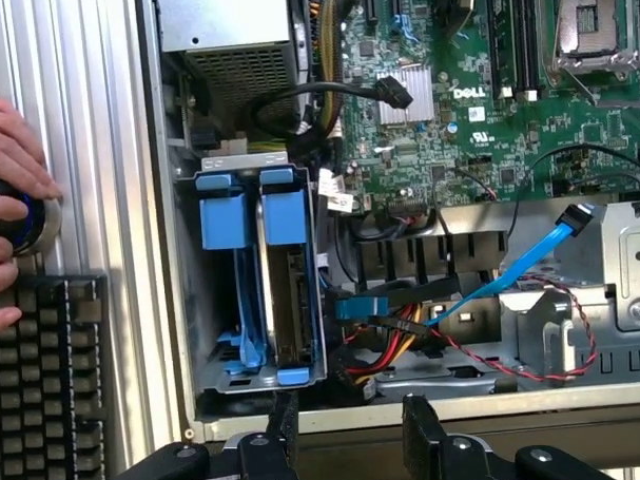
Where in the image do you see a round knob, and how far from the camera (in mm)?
(36,224), 345 mm

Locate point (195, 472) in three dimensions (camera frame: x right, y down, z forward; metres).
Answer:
(-0.027, 0.050, 0.087)

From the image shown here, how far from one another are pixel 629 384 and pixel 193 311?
0.759 feet

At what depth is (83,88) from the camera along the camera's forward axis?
36.6cm

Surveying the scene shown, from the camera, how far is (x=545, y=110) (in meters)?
0.348

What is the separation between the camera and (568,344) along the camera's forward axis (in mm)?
211

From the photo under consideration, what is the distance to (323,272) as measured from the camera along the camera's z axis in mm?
267

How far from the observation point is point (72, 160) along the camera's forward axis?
36.9 cm

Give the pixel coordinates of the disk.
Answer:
[287,295]

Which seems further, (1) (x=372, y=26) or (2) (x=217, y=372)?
(1) (x=372, y=26)

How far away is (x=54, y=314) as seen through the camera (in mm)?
334

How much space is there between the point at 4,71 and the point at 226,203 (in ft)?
1.009

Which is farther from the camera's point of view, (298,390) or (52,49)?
(52,49)

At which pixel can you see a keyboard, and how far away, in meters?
(37, 390), 0.336 meters

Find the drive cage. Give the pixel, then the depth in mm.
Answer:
[216, 385], 221 mm

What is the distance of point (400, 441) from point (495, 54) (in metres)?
0.303

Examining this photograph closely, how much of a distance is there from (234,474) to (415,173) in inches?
11.68

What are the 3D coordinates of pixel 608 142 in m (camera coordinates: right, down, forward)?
(0.243, -0.082, 0.349)

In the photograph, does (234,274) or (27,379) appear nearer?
(234,274)

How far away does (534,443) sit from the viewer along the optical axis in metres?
0.207

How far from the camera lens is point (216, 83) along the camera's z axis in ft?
0.806
